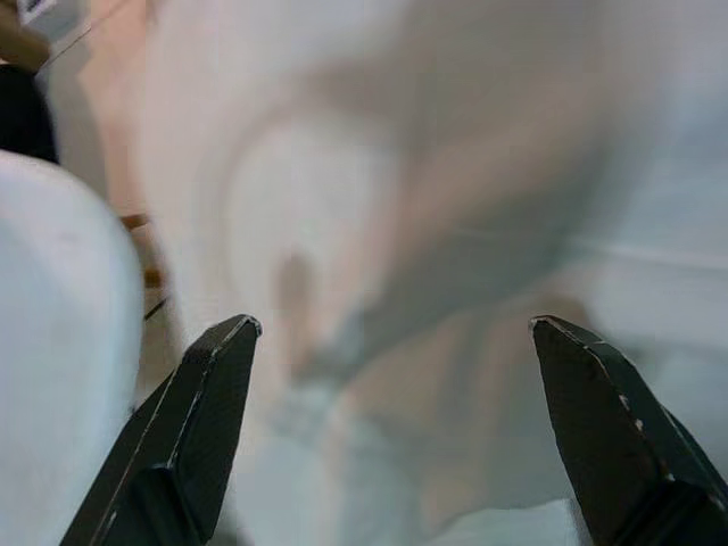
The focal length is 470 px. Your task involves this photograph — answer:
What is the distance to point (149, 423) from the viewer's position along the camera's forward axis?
72mm

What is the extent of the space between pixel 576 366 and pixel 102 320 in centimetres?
46.2

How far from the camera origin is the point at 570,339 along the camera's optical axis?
9.3 centimetres

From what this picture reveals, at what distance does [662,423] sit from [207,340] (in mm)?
81

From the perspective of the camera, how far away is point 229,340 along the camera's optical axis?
94 mm

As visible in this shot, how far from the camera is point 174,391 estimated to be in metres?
0.08

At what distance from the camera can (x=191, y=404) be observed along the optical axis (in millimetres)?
75

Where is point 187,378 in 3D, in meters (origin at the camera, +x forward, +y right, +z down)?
(0.080, -0.031, 0.018)

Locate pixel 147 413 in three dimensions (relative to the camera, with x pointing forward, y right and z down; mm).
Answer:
(74, -35, 23)

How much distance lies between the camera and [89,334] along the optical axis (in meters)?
0.45

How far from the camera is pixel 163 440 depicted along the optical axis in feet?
0.23

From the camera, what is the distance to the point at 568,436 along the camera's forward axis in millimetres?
92

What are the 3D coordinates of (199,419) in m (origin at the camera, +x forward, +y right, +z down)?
(0.075, -0.027, 0.024)

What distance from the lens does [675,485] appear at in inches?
2.57
